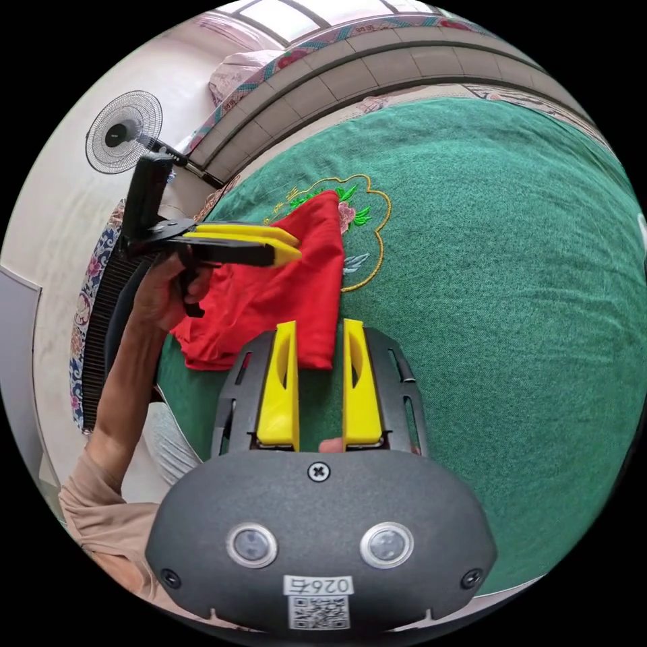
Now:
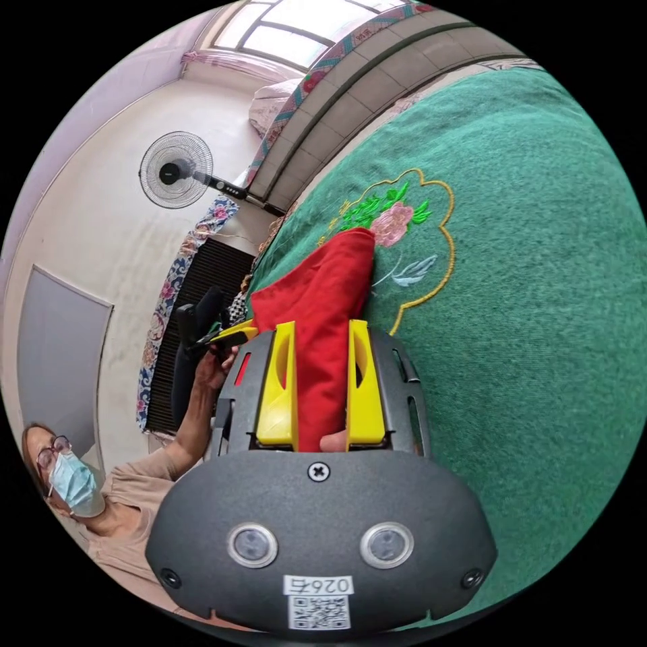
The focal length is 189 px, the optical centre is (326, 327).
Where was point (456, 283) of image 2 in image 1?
[381, 277]
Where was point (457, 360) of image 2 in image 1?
[379, 330]
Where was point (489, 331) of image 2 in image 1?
[401, 311]
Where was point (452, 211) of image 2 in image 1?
[387, 221]
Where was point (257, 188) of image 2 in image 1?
[198, 156]
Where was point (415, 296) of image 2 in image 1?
[350, 283]
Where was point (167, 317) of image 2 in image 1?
[93, 298]
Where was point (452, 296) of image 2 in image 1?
[377, 286]
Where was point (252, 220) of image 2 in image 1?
[188, 189]
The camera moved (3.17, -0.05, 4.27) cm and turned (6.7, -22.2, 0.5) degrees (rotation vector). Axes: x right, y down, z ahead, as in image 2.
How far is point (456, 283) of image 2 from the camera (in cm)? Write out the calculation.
Match in image 1: (381, 277)
Lens distortion: too large to triangulate
Estimated depth ≈ 12.9 cm
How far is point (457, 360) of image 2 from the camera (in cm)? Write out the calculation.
Match in image 1: (379, 330)
Lens distortion: too large to triangulate
Estimated depth ≈ 11.6 cm
